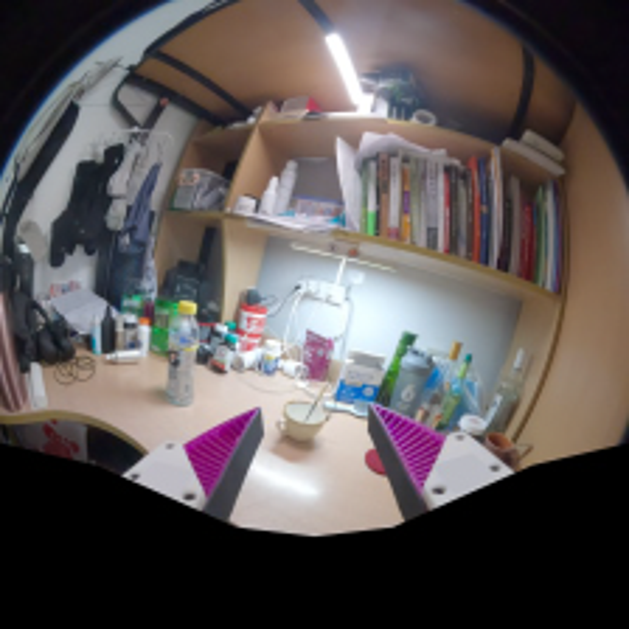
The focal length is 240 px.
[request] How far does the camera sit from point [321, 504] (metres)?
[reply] 0.322 m
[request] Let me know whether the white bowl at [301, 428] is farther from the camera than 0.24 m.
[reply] yes
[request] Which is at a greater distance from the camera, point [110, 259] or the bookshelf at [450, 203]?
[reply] point [110, 259]
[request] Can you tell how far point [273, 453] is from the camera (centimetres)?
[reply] 43.3 cm
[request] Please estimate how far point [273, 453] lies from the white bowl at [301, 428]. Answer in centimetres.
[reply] 8.0 cm
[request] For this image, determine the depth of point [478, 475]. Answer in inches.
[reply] 2.2 in
